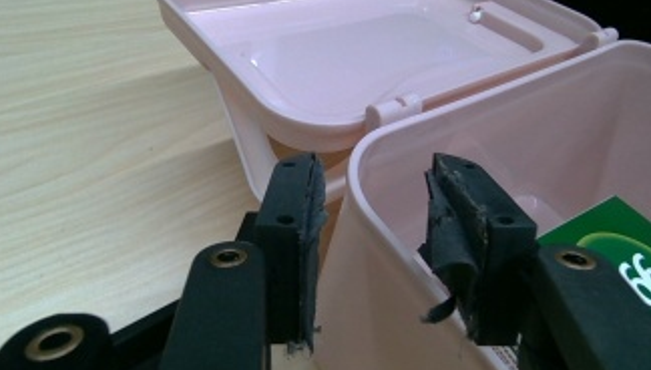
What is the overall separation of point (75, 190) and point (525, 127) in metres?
0.251

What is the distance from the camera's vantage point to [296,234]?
3.02 inches

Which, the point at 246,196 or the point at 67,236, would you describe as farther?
the point at 246,196

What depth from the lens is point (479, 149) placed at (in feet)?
0.636

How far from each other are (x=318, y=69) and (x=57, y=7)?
28.0 centimetres

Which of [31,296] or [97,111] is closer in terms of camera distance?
[31,296]

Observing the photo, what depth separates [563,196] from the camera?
0.284m

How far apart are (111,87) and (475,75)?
254 millimetres

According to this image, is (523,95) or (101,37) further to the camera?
(101,37)

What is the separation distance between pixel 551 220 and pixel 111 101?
0.313 metres

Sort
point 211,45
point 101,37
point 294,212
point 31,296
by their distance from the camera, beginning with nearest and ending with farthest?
point 294,212, point 211,45, point 31,296, point 101,37

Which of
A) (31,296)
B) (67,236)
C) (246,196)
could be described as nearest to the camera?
(31,296)

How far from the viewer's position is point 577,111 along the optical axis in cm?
23.7

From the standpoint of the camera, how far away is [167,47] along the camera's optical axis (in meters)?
0.359

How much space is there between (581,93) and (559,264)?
0.198 metres

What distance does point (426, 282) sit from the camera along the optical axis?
0.099 m

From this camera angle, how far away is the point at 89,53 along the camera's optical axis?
337 millimetres

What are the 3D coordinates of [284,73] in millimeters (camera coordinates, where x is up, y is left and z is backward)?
(56, 20, -216)

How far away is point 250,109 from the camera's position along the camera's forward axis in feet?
0.559

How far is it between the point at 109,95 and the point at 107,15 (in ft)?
0.355

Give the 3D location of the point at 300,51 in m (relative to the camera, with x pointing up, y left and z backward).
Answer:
(0.073, 0.014, -0.235)

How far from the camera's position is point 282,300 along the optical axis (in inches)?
3.12

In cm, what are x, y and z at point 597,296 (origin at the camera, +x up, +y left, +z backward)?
(-1.6, -3.9, -6.1)
